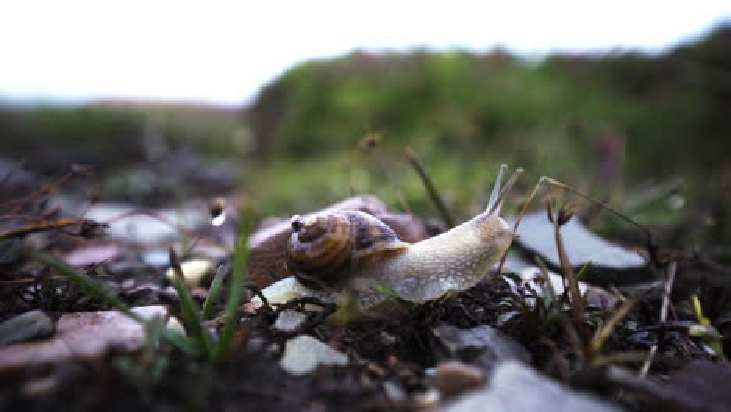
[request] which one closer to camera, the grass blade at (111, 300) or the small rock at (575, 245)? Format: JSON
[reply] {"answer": "grass blade"}
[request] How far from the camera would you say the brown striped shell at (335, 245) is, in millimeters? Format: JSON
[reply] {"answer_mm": 146}
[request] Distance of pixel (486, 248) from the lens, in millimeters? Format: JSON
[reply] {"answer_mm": 153}
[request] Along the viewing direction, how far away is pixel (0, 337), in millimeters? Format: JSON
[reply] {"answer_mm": 126}
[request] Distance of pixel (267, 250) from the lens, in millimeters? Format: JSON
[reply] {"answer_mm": 178}
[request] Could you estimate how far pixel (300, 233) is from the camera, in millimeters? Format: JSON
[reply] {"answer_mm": 152}
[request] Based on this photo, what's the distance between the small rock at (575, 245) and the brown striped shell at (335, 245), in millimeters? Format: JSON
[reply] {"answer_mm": 100}
